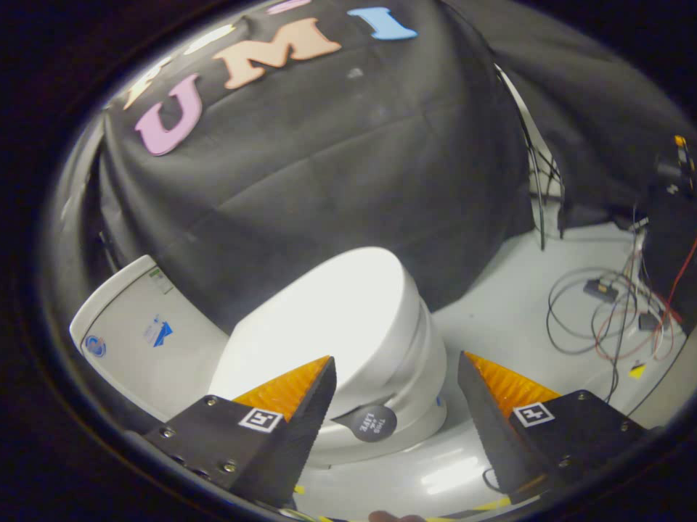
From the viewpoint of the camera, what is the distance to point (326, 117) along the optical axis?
56.5 centimetres

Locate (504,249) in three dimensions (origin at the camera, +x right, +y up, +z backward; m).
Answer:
(0.695, 0.070, -0.903)

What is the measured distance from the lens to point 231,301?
80.2 cm

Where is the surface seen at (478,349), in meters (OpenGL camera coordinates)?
(0.374, -0.304, -0.585)

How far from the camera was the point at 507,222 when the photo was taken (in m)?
0.756

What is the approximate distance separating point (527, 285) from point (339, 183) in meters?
0.752

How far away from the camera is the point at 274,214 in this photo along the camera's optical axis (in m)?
0.684

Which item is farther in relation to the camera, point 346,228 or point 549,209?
point 549,209

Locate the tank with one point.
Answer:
[134, 334]

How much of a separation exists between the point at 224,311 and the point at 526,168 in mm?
1339

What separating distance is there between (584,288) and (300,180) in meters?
0.989

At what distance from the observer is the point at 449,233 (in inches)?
28.18

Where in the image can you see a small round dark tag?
(371,423)

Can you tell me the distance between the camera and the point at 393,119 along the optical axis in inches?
22.08

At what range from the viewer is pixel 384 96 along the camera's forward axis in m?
0.528

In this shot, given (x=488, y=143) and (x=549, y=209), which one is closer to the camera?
(x=488, y=143)

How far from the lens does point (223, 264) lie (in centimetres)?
74.2

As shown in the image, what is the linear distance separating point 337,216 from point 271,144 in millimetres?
328

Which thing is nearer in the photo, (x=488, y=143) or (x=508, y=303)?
(x=488, y=143)
